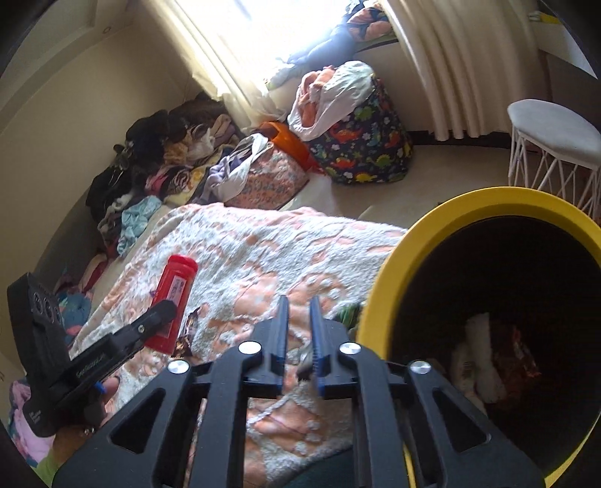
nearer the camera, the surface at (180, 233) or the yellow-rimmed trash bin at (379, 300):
the yellow-rimmed trash bin at (379, 300)
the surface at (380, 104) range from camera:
84 centimeters
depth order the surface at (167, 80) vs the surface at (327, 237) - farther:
the surface at (167, 80)
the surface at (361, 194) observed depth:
113 centimeters
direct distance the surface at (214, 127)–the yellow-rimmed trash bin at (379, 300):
181 centimeters
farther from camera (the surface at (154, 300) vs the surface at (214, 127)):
the surface at (214, 127)
